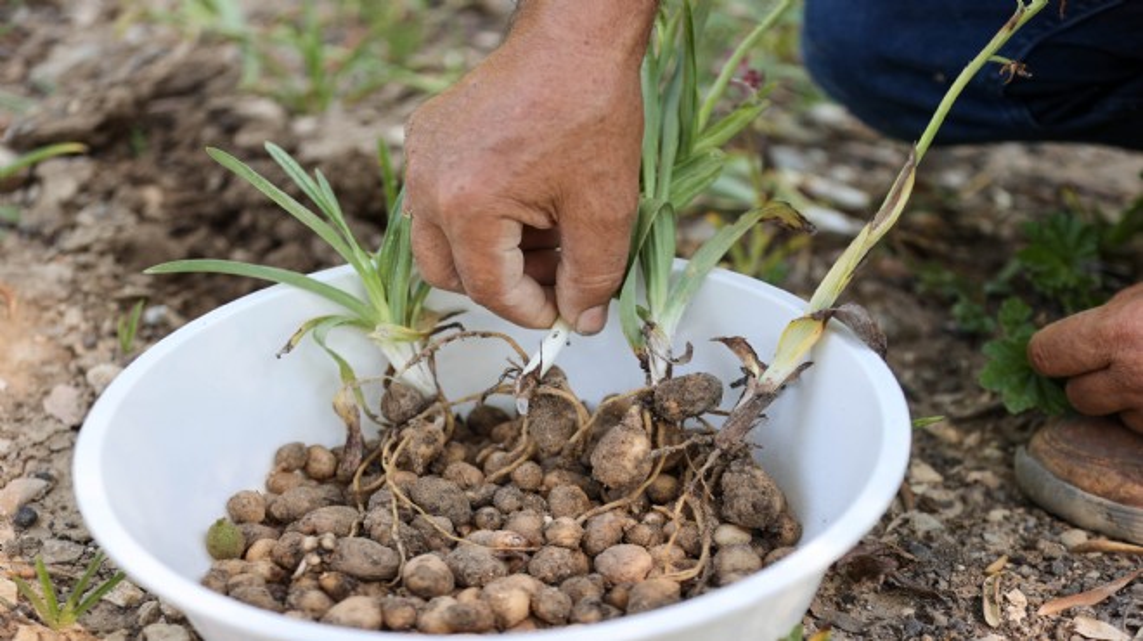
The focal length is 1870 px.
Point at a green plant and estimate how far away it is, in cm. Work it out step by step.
Location: (376, 276)
Edge pixels: (269, 144), (425, 397)
Span in the image = sqrt((425 - 269)^2 + (397 - 144)^2) = 297 px
Actual span ≈ 12.7 cm
Distance = focal length * actual span / span in the image = 1870 * 12.7 / 297 = 80.0 cm
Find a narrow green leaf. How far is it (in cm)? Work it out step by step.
Location: (272, 278)
Edge pixels: (148, 269), (374, 310)
Span in the image = sqrt((374 - 148)^2 + (310 - 269)^2) = 230 px
Actual span ≈ 9.7 cm
Distance = focal length * actual span / span in the image = 1870 * 9.7 / 230 = 78.9 cm
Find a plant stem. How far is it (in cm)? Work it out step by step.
Location: (541, 362)
Edge pixels: (516, 409), (565, 321)
Span in the image = sqrt((565 - 516)^2 + (409 - 321)^2) = 101 px
Actual span ≈ 4.2 cm
Distance = focal length * actual span / span in the image = 1870 * 4.2 / 101 = 77.8 cm
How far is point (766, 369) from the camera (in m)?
0.77
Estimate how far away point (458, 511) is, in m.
0.75
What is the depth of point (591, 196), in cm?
72.3
